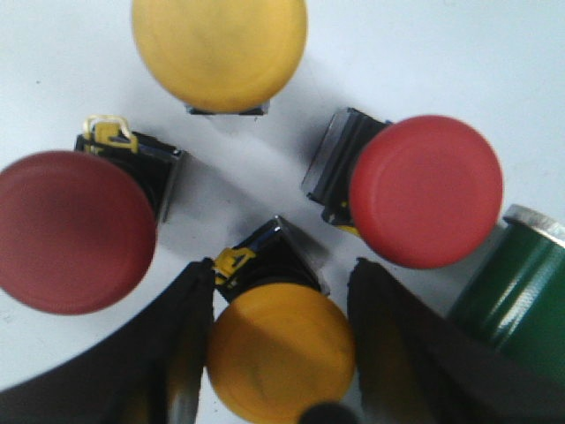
Q: Figure out whether pixel [428, 160] or pixel [466, 98] is nearer the camera.
A: pixel [428, 160]
Q: how far is it pixel [540, 208] to pixel [35, 239]
In centimetres, please.
A: about 19.4 cm
Q: What is the depth value of pixel [540, 208]? In centimetres, please.
A: about 19.3 cm
Q: Tell me the distance from the viewpoint to pixel [79, 162]. In centimetres, please.
A: about 9.5 cm
Q: What's the camera depth reading for pixel [535, 317]? In centimetres, please.
A: about 12.0 cm
Q: the depth at pixel [278, 119]? In centimetres, please.
A: about 17.3 cm
Q: Checking: how far is pixel [35, 239] from my camera right now? In centimetres, please.
A: about 9.5 cm
Q: I'm wondering how far pixel [278, 119] is from pixel [535, 317]. In centimetres, please.
A: about 10.9 cm
